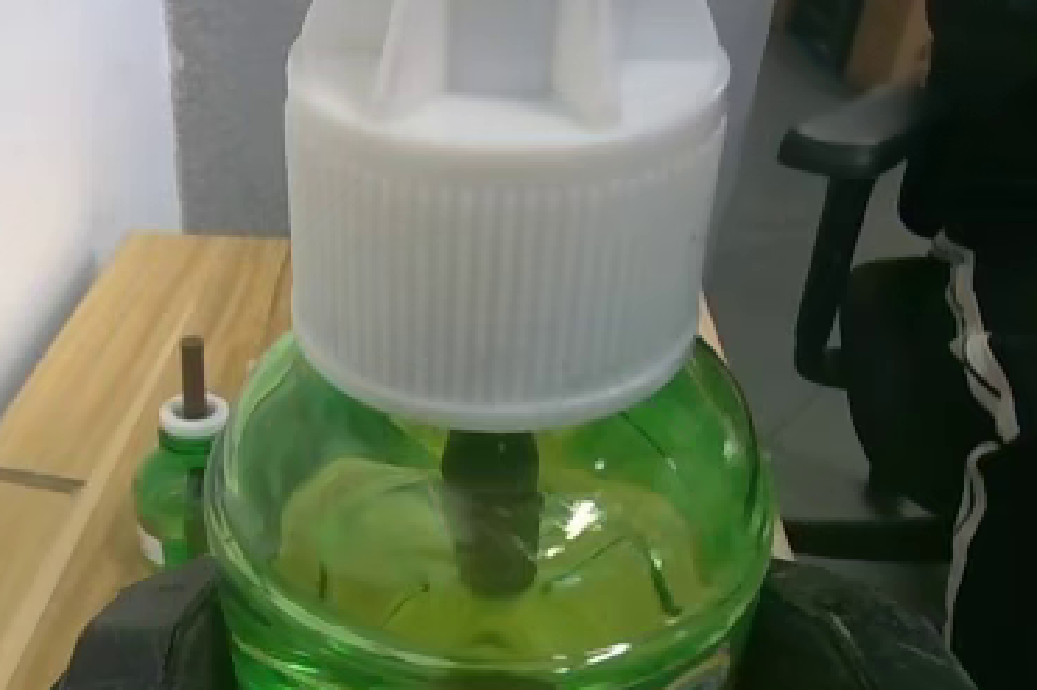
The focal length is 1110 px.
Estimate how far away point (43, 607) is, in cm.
34.0
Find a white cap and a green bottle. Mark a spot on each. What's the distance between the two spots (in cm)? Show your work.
White cap: pixel (510, 71), depth ≈ 6.1 cm
Green bottle: pixel (490, 507), depth ≈ 7.2 cm
Difference in the image plane ≈ 2.4 cm
Depth difference = 7.2 − 6.1 = 1.1 cm
Distance = √(difference in the image plane² + depth difference²) = √(2.4² + 1.1²) = 2.6 cm
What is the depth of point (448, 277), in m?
0.063
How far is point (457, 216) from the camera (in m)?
0.061
